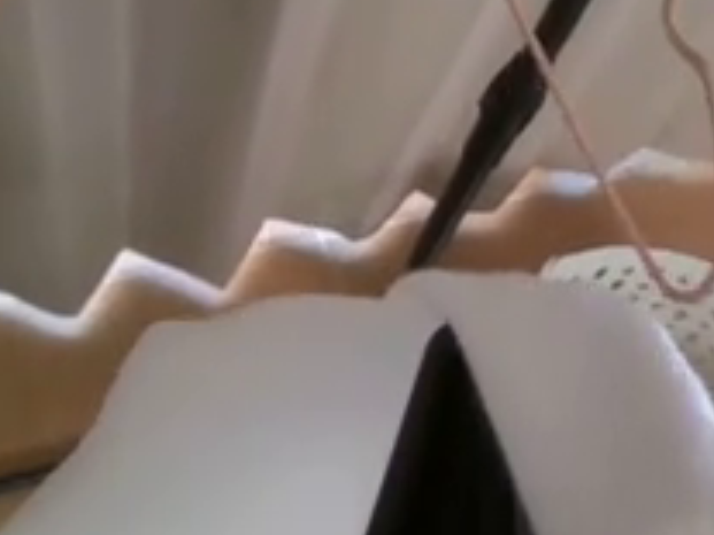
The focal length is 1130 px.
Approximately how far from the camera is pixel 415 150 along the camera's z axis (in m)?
1.416

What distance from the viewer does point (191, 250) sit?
4.762 feet

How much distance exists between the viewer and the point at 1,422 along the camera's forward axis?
54.18 inches

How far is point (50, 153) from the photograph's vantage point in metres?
1.164

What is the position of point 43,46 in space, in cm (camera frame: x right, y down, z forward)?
(-26.1, -18.3, 99.8)

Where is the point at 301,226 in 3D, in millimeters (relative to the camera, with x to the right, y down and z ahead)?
(-71, -53, 1518)

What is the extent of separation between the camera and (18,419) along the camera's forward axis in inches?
54.42

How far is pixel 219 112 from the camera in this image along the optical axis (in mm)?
1190

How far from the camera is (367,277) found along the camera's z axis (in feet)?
5.095

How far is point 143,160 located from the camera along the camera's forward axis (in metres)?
1.235

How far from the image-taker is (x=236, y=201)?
1372 mm
